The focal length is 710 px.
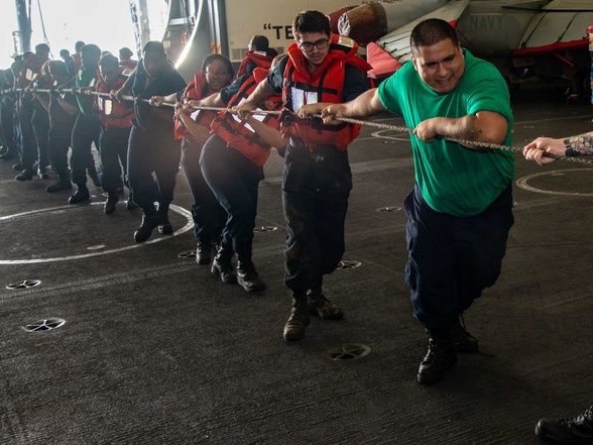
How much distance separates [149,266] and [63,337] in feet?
5.47

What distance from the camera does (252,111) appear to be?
16.2 ft

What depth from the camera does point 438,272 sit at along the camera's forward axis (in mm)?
3603

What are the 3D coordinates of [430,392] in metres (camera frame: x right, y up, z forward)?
(0.69, -0.87, 3.62)

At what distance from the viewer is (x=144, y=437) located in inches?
133

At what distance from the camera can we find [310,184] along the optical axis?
455 cm

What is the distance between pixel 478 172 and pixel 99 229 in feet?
18.2

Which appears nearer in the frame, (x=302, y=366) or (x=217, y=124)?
(x=302, y=366)

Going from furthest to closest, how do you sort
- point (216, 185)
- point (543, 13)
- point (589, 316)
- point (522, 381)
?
point (543, 13) > point (216, 185) > point (589, 316) > point (522, 381)

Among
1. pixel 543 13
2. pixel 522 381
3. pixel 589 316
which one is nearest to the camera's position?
pixel 522 381

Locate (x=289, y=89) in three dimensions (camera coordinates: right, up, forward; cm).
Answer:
(-4, 86, 462)

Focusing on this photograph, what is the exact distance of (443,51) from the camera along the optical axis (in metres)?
3.22

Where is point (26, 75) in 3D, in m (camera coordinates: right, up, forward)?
(-4.31, 2.36, 11.72)

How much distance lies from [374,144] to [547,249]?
811 centimetres

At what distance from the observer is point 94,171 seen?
400 inches

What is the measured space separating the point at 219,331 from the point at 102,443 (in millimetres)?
1449

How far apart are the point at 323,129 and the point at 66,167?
23.6ft

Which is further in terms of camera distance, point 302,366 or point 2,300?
point 2,300

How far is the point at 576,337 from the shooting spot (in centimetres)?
413

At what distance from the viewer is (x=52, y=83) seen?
10553mm

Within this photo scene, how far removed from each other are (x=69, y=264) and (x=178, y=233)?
4.43 ft

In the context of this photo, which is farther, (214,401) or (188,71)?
(188,71)

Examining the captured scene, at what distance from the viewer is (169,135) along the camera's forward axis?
24.1 ft
